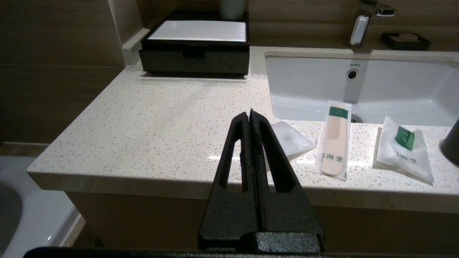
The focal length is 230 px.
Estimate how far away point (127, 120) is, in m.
0.362
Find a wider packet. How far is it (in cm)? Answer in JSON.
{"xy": [403, 150], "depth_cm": 29.2}
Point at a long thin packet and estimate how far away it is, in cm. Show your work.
Location: (335, 143)
Opposite edges: (319, 139), (349, 141)
Span in pixels = sqrt((349 - 319)^2 + (141 - 139)^2) = 30 px
Actual span: about 3.9 cm
Distance = focal length * actual span / span in pixels = 230 * 3.9 / 30 = 29.9 cm
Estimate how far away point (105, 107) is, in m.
0.390
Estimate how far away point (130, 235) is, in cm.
39.2
